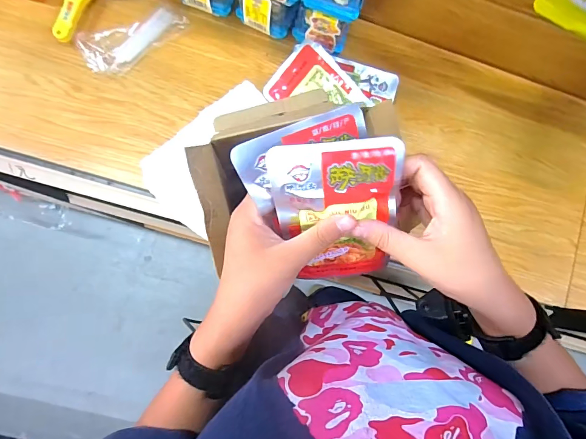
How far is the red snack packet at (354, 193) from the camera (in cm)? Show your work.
Opposite edges: (335, 141), (335, 277)
Physical span ≈ 10.4 cm
Span in the image = 277 − 141 = 136 px
Focal length ≈ 350 px
Distance = focal length × physical span / span in the image = 350 × 10.4 / 136 = 26.8 cm
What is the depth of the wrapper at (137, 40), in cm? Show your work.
Opposite edges: (81, 56), (186, 23)
Physical span ≈ 13.6 cm
Span in the image = √((186 − 81)² + (56 − 23)²) = 110 px
Distance = focal length × physical span / span in the image = 350 × 13.6 / 110 = 43.3 cm
